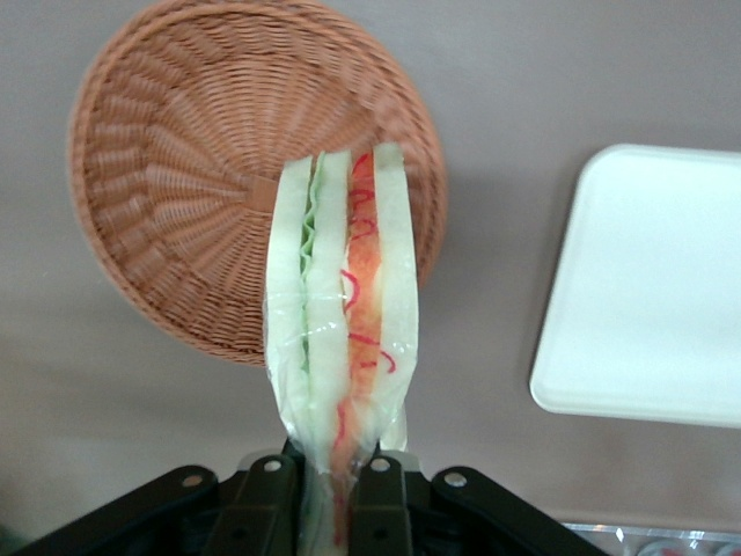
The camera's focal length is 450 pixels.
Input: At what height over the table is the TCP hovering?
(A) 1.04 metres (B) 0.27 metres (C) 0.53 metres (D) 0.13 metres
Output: (B) 0.27 metres
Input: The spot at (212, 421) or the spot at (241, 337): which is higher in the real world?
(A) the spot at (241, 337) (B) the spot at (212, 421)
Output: (A) the spot at (241, 337)
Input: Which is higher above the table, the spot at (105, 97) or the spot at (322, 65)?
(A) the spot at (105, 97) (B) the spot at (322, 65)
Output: (A) the spot at (105, 97)
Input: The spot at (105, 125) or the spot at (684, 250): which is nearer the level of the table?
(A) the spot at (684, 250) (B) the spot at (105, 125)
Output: (A) the spot at (684, 250)
